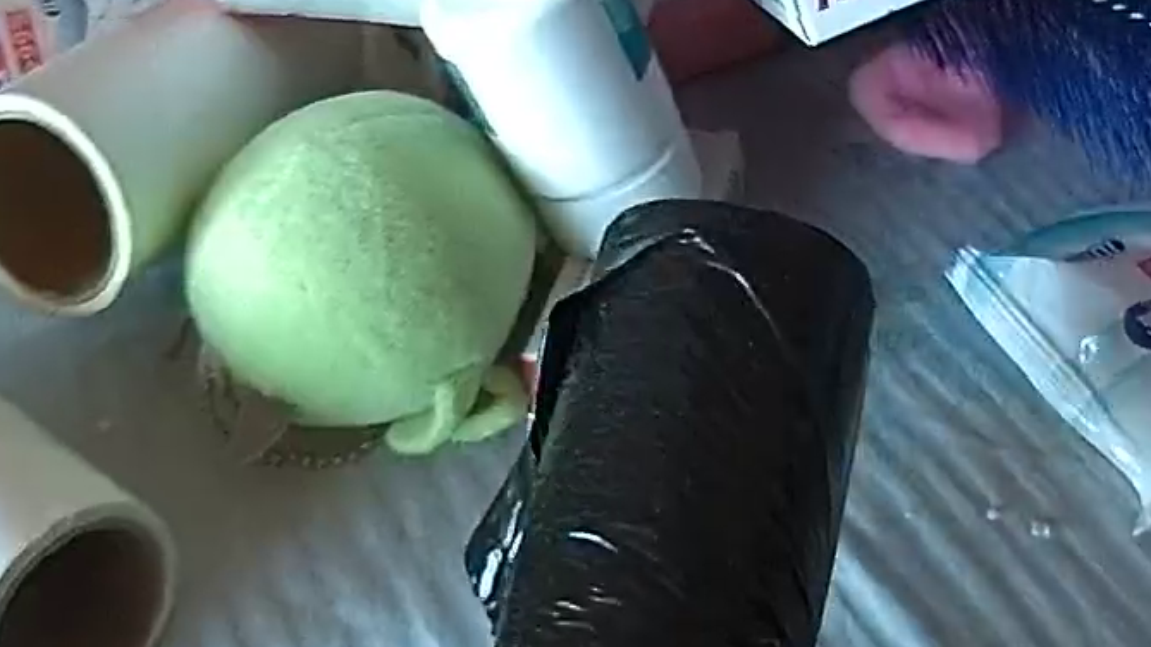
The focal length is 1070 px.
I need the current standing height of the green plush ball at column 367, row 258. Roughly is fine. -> approximately 5 centimeters
